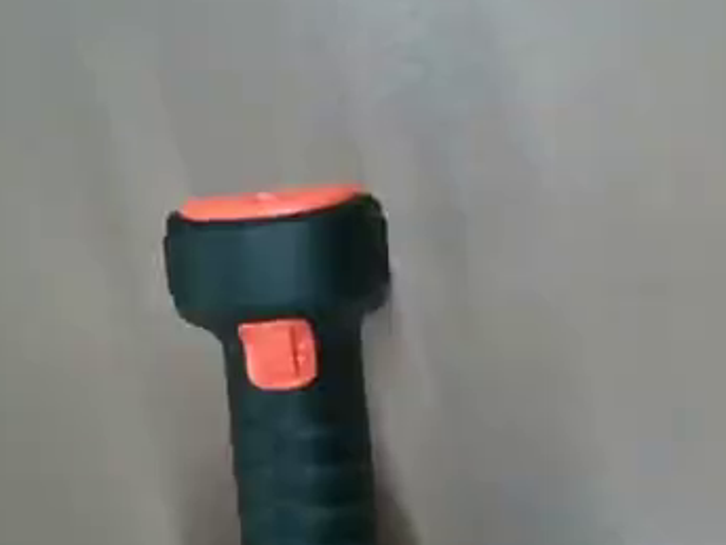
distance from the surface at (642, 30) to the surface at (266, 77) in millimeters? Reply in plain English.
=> I'd say 104 millimetres.
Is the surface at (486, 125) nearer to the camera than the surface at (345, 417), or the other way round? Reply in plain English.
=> the surface at (345, 417)
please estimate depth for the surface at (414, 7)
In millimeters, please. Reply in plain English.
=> It's roughly 230 millimetres from the lens.
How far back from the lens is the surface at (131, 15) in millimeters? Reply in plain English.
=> Looks like 235 millimetres.
